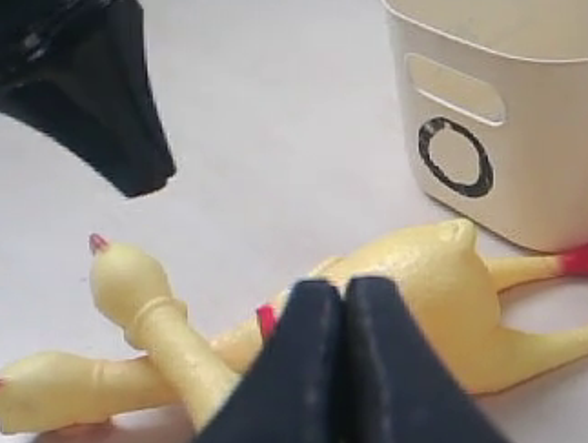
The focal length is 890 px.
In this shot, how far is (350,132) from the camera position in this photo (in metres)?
0.698

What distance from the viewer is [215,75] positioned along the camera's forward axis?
80.6 centimetres

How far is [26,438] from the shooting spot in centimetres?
50.5

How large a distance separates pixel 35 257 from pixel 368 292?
0.549m

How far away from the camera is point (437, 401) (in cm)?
8.6

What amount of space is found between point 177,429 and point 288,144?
26.8 cm

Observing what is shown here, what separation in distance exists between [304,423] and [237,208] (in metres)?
0.558

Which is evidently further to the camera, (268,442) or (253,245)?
(253,245)

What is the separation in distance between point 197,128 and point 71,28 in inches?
17.33

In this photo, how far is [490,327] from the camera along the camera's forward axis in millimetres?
470

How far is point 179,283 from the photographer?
0.586 meters

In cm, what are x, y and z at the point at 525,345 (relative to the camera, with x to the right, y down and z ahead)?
(12.1, 6.4, 47.8)

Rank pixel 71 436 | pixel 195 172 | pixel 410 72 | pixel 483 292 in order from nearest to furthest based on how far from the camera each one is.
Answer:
pixel 483 292, pixel 71 436, pixel 410 72, pixel 195 172

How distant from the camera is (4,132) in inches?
30.47

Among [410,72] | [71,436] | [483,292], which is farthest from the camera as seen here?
[410,72]

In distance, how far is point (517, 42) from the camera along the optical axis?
0.671 m

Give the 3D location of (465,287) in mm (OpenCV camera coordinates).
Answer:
(86, 33, 456)

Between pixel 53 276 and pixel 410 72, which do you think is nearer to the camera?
pixel 410 72

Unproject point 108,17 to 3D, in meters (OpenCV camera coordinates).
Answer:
(-0.063, -0.069, 0.300)

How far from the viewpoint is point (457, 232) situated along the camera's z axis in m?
0.468

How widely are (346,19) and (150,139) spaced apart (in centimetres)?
57.3

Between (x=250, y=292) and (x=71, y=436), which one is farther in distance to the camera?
(x=250, y=292)
